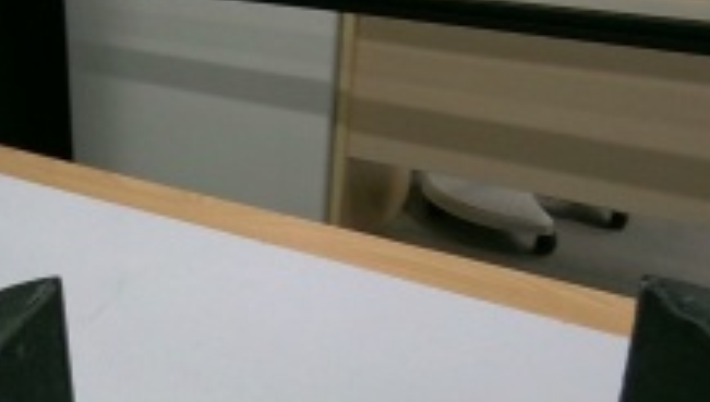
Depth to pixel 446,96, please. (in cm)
146.9
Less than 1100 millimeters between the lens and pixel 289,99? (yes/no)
no
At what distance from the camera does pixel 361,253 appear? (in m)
0.521
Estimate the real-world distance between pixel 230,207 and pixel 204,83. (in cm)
110.9
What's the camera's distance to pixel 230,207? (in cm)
58.1
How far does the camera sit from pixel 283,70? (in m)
1.548
